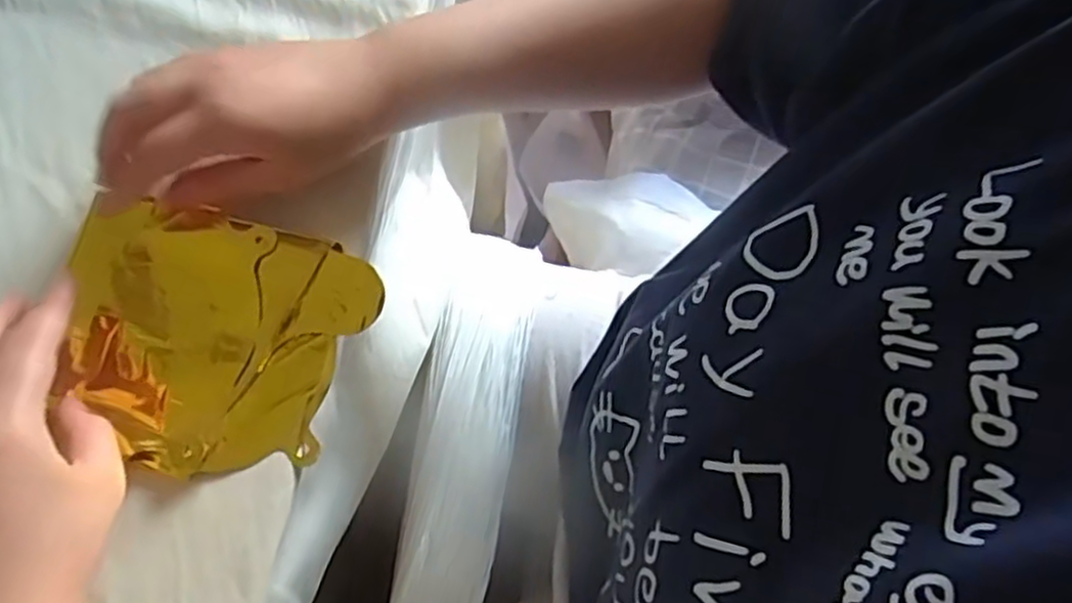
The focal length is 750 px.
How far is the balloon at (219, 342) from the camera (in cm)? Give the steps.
Opposite edges: (72, 304), (383, 304)
Physical size ≈ 15.5 cm
Apparent size = 383 - 72 = 311 px
Depth = focal length × physical size / apparent size = 750 × 15.5 / 311 = 37.4 cm
